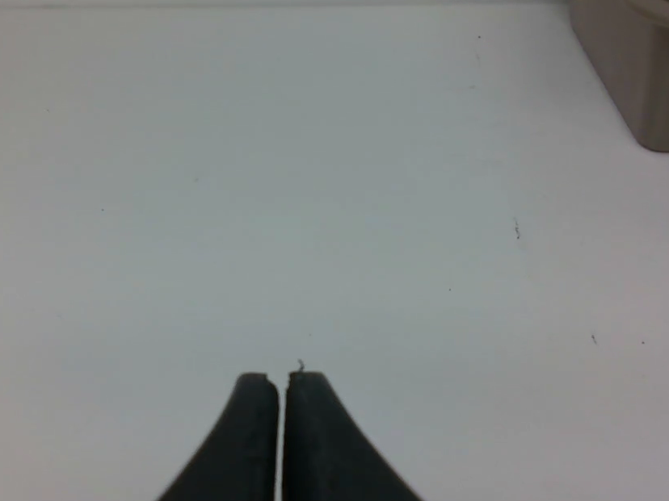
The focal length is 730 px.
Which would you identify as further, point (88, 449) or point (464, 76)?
point (464, 76)

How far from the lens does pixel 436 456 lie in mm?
265

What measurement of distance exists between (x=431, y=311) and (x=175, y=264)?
11.8 cm

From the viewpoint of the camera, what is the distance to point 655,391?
0.29 m

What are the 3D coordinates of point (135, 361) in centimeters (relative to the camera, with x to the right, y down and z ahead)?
(-8.1, 4.5, 29.0)

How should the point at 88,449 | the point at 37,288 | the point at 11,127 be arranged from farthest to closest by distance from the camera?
1. the point at 11,127
2. the point at 37,288
3. the point at 88,449

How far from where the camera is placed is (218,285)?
0.33 metres

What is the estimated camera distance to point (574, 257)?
1.139ft

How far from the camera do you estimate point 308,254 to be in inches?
13.48

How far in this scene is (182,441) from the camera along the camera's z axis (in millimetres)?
263

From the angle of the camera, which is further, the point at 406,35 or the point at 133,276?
the point at 406,35

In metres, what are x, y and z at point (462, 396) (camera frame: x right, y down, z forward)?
(0.048, 0.056, 0.285)

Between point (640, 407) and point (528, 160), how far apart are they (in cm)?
16.0

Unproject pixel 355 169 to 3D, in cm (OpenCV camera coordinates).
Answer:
(1.1, -4.3, 39.4)

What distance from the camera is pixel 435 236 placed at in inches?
13.98

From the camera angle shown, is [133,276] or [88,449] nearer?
[88,449]

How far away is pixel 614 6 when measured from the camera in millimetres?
399

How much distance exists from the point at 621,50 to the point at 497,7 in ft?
0.56

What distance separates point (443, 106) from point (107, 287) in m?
0.23

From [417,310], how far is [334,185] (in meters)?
0.10

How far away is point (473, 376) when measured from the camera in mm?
293

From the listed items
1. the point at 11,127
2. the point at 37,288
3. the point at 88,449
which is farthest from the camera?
the point at 11,127

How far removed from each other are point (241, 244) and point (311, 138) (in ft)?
0.32
